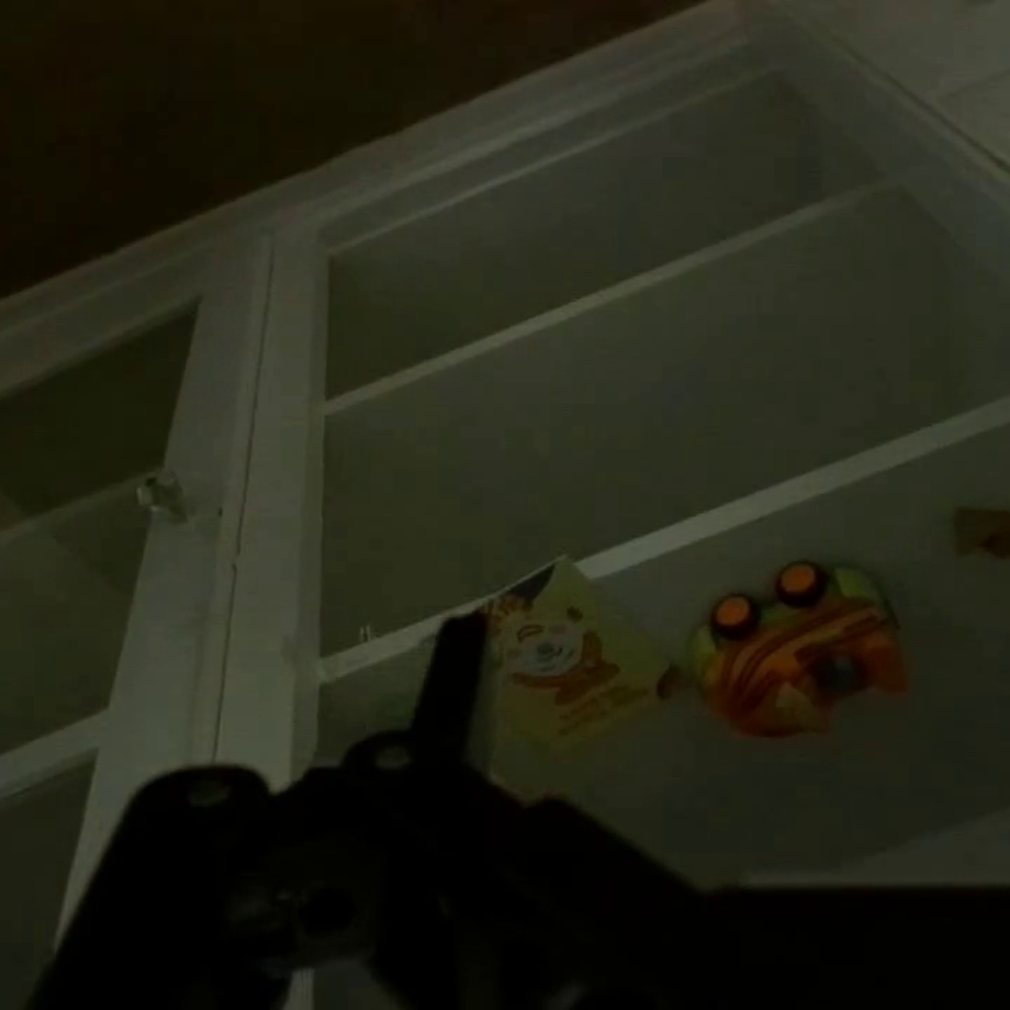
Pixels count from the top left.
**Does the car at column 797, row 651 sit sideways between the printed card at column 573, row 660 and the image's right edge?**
yes

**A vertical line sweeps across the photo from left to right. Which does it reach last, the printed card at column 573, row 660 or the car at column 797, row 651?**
the car

